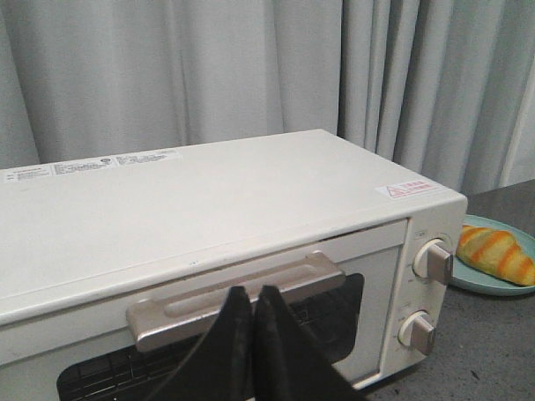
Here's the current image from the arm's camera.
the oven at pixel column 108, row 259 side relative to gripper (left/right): left
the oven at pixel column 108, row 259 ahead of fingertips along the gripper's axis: 13.2cm
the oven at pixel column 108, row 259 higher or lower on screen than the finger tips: higher
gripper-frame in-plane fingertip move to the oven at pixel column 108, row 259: left: 8.3cm, then down: 5.5cm
